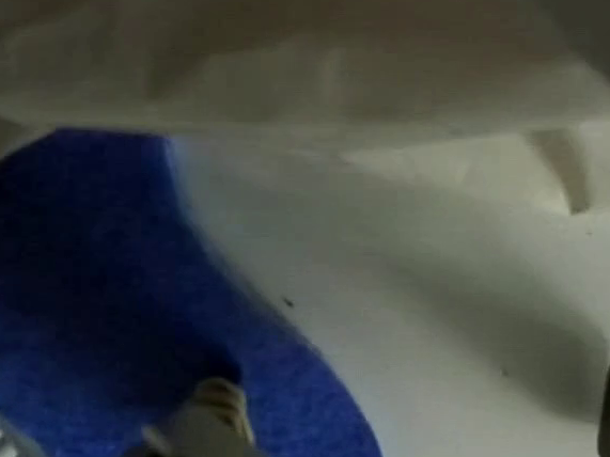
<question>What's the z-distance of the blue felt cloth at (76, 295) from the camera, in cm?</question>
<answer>16.7 cm</answer>
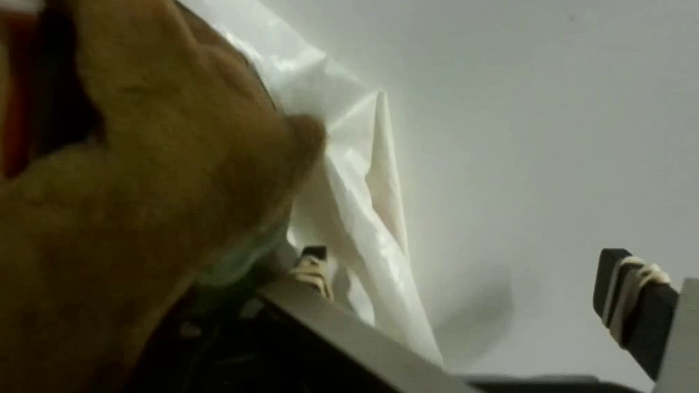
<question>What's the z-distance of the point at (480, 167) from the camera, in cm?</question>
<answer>18.5 cm</answer>
